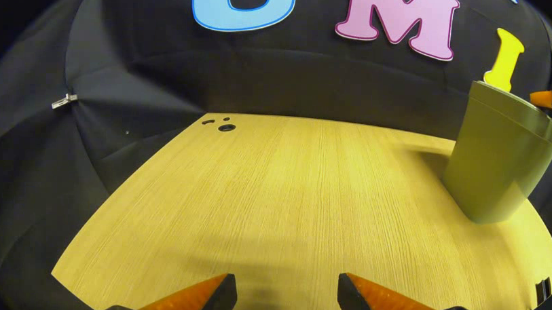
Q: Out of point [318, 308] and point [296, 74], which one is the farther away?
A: Point [296, 74]
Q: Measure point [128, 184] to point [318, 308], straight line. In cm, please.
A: ~47.1 cm
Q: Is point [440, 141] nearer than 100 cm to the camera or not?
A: Yep
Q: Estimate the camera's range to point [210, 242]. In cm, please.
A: ~29.0 cm
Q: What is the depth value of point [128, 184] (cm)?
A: ~41.6 cm
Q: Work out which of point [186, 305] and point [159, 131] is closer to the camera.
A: Point [186, 305]
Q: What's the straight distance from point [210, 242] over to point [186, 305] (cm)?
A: ~21.5 cm
